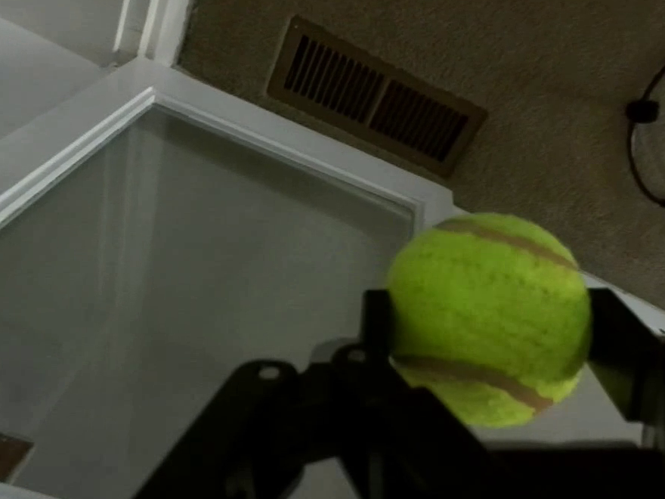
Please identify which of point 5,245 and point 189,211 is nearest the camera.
point 5,245
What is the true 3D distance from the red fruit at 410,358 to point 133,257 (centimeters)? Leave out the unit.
Can't see any red fruit.
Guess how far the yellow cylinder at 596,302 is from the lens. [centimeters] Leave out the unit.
Not in the image.
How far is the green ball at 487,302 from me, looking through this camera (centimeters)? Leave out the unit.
14.0
